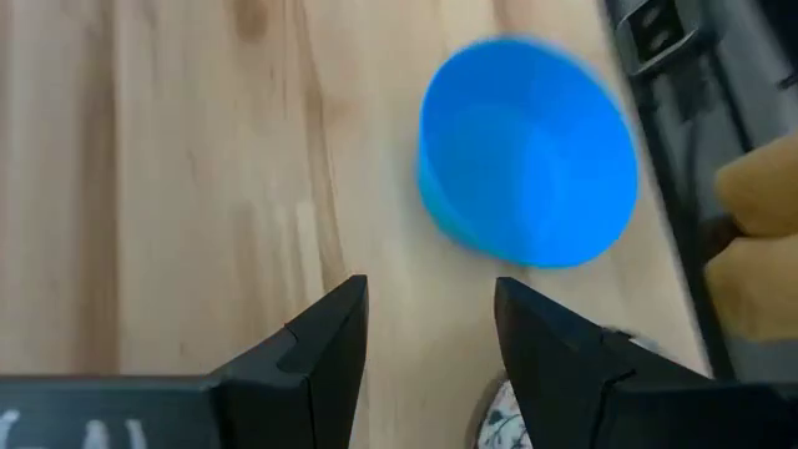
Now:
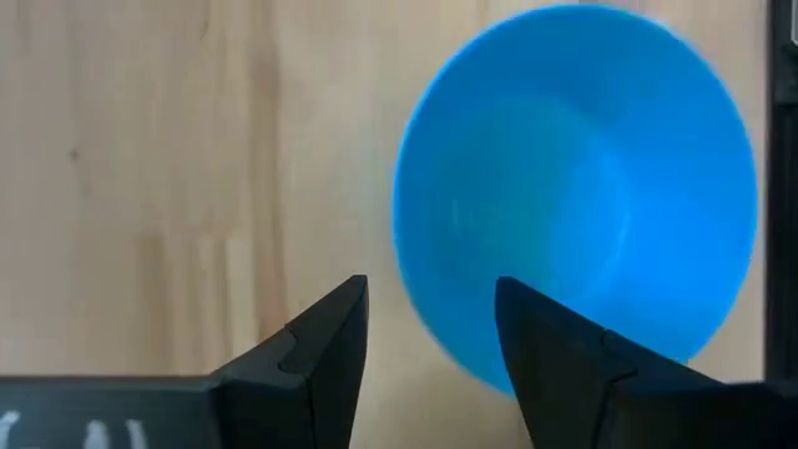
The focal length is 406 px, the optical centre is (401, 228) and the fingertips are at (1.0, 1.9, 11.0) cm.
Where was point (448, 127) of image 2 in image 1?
[441, 130]
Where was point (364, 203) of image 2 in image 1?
[390, 186]
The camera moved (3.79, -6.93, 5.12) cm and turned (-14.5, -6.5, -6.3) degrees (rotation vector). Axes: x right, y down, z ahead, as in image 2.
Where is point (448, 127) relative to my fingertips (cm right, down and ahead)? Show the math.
Match in image 1: (441, 130)
Lens distortion: small
With the camera's turn undone = (441, 130) rotated by (14.5, 6.5, 6.3) degrees = (513, 17)
Parallax in y = 17 - 127 = -110 px
Pixels from centre = 17 - 228 = -211 px
Depth = (focal length * move down - pixels from centre * move ahead) / parallax = (406 * (-6.93) - (-211) * 5.12) / (-110) = (-2813.58 - (-1080.32)) / (-110) = -1733.26 / (-110) = 15.8 cm
Right of the camera = (x - centre x) * depth / focal length = (448 - 401) * 15.8 / 406 = 1.8 cm
Down from the camera = (y - centre y) * depth / focal length = (127 - 228) * 15.8 / 406 = -3.9 cm
From the fingertips = (right, down, depth) - fingertips = (1.8, -3.9, 15.8) - (1.0, 1.9, 11.0) = (0.8, -5.8, 4.8) cm
Would closing now pinch that exact spot? no
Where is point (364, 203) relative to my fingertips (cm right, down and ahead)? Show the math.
Match in image 1: (390, 186)
Lens distortion: small
With the camera's turn undone = (390, 186) rotated by (14.5, 6.5, 6.3) degrees = (448, 78)
Parallax in y = 78 - 203 = -125 px
Pixels from centre = 78 - 228 = -150 px
Depth = (focal length * move down - pixels from centre * move ahead) / parallax = (406 * (-6.93) - (-150) * 5.12) / (-125) = (-2813.58 - (-768)) / (-125) = -2045.58 / (-125) = 16.4 cm
Right of the camera = (x - centre x) * depth / focal length = (364 - 401) * 16.4 / 406 = -1.5 cm
Down from the camera = (y - centre y) * depth / focal length = (203 - 228) * 16.4 / 406 = -1.0 cm
From the fingertips = (right, down, depth) - fingertips = (-1.5, -1.0, 16.4) - (1.0, 1.9, 11.0) = (-2.5, -2.9, 5.4) cm
Would closing now pinch that exact spot? no
